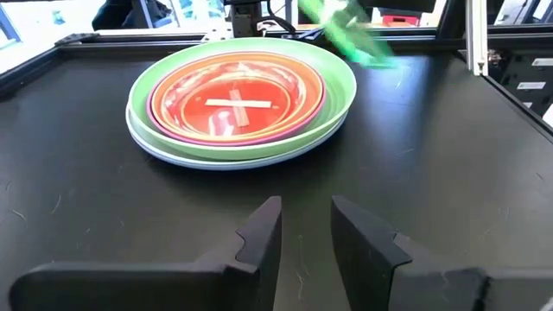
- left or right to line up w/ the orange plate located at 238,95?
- Left.
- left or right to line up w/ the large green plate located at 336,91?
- Right.
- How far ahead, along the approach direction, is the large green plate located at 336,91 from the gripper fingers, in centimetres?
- ~24.6 centimetres.
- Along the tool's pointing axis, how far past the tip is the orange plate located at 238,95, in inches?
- ~10.5 inches.
